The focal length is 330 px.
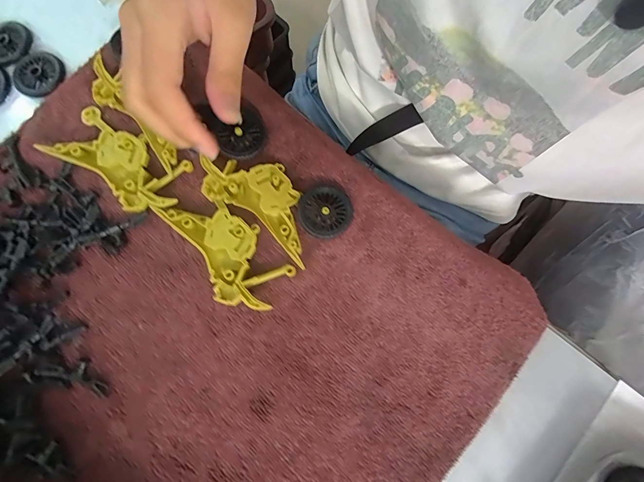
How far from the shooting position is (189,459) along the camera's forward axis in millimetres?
215

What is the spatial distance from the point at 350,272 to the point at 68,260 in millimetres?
197

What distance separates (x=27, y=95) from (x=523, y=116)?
0.379 meters

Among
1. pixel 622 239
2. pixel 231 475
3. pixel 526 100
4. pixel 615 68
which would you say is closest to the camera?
pixel 615 68

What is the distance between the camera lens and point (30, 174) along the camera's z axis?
242mm

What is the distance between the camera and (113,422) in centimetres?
21.8

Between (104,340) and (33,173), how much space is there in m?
0.135

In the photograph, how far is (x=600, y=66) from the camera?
0.189 m

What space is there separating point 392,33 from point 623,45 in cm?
14.2

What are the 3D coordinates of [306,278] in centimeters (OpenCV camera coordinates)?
(-1.1, 2.7, 23.3)

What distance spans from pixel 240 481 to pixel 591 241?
0.419 metres

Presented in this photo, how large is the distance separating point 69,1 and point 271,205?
9.75 inches

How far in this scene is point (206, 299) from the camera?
0.753 ft

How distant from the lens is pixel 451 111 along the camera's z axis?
0.897 feet

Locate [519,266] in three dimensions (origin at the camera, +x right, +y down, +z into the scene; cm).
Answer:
(28.5, 3.6, 47.6)

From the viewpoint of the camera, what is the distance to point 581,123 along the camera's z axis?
226 mm

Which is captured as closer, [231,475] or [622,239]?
[231,475]

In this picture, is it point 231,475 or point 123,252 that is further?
point 123,252

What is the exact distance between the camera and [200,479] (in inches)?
8.38

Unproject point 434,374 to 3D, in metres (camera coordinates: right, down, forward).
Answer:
(0.075, 0.090, 0.222)

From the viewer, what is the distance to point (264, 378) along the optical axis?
22.3 centimetres

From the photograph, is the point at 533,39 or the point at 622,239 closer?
the point at 533,39

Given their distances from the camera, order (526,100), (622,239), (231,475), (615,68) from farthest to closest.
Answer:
(622,239), (526,100), (231,475), (615,68)
